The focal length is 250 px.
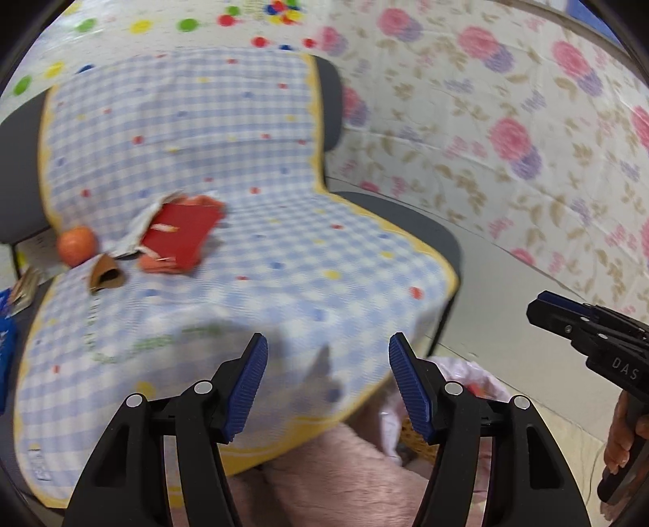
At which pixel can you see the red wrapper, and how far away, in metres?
(178, 239), 0.230 metres

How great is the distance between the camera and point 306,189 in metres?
0.524

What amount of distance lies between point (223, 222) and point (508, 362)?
2.859 ft

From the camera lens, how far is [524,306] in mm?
532

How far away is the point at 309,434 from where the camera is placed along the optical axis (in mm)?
206

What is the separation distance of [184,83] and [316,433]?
21.92 inches

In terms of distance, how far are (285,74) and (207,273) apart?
0.450 meters

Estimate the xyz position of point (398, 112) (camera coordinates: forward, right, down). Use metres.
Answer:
(0.568, 0.199, -0.456)

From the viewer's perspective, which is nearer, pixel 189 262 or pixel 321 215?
pixel 189 262

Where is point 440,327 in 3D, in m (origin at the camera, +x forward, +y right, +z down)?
(0.463, 0.230, 0.104)

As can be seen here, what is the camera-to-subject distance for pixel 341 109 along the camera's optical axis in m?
0.492

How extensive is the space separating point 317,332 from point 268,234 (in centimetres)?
18.2

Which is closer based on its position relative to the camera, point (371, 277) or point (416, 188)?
point (371, 277)

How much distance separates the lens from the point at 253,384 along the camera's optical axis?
0.093 m

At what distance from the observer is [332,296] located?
24.2 centimetres

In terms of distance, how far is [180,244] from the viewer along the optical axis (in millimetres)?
226

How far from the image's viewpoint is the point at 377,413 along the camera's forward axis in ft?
1.089

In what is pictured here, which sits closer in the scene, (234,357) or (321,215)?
(234,357)
